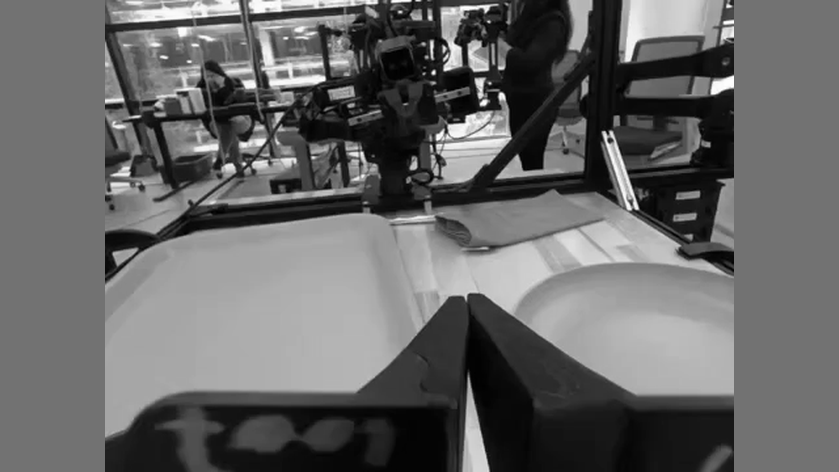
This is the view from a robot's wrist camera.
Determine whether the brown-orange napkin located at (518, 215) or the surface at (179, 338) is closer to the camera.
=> the surface at (179, 338)
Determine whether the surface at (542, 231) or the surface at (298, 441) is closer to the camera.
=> the surface at (298, 441)
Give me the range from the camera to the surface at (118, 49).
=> 421 centimetres
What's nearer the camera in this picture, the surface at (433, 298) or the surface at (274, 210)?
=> the surface at (433, 298)
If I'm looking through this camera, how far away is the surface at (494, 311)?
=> 9 centimetres
